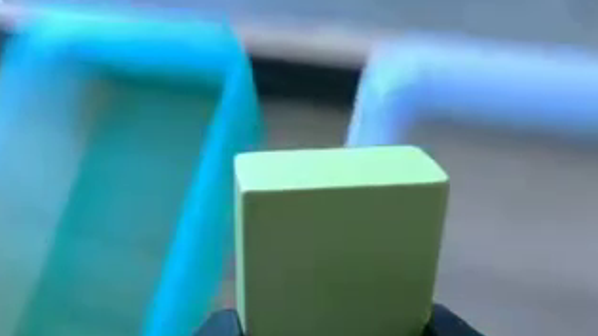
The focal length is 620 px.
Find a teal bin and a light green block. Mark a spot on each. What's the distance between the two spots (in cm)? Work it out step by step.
Teal bin: pixel (65, 287), depth: about 33.7 cm
Light green block: pixel (338, 207), depth: about 8.4 cm
Gap in the image plane: about 12.4 cm
Depth gap = 33.7 - 8.4 = 25.3 cm
Total distance = sqrt(gap in the image plane^2 + depth gap^2) = sqrt(12.4^2 + 25.3^2) = 28.2 cm
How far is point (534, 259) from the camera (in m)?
0.267
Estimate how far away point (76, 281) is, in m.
0.335
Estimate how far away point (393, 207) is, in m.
0.084
